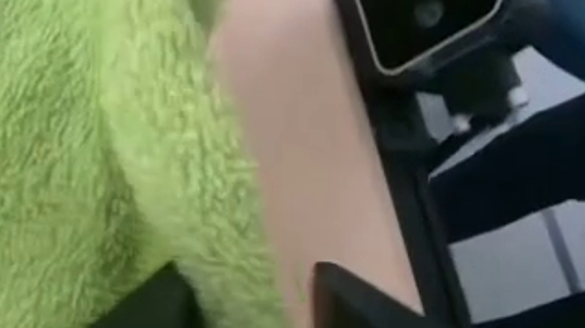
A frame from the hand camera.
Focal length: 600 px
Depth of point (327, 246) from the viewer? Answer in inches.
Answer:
6.7 inches
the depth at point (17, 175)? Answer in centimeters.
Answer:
11.5 centimeters
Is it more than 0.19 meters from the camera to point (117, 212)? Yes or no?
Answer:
no
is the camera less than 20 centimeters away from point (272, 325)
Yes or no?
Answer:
yes
